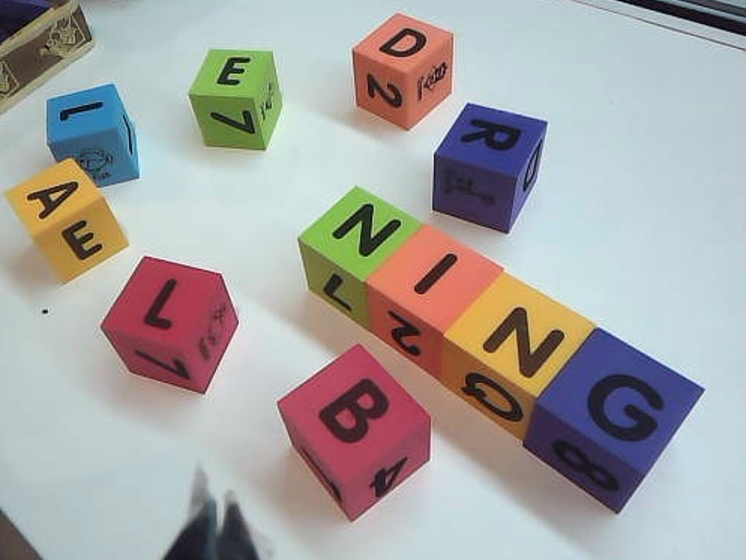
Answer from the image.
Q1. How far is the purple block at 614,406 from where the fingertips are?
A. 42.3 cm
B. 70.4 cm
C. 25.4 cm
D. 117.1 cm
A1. C

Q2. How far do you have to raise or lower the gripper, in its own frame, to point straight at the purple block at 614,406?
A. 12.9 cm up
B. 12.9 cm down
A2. B

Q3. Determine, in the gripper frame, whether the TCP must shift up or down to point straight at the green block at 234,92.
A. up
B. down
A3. B

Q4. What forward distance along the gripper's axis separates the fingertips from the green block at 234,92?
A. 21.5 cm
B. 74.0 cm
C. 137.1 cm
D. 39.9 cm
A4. D

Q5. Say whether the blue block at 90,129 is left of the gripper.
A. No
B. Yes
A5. B

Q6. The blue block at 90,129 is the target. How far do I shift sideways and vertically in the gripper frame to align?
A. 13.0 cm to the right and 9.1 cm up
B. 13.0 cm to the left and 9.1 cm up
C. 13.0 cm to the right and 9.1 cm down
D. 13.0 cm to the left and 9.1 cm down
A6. D

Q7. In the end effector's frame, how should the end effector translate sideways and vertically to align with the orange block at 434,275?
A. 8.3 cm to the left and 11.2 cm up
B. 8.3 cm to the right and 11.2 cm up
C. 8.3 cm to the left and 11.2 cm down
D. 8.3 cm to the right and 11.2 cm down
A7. D

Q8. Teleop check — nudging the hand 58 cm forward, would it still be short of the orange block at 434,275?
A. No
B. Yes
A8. A

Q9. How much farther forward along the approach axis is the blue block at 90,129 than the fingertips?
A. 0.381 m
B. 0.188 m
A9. A

